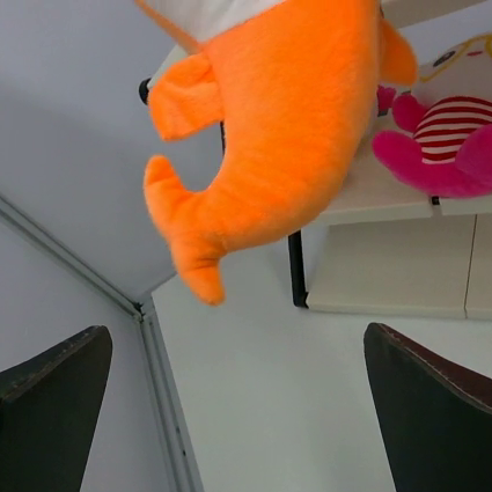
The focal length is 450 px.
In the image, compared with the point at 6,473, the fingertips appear higher.
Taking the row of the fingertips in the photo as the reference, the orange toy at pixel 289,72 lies above it.
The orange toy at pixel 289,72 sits 105 millimetres from the gripper's fingertips.
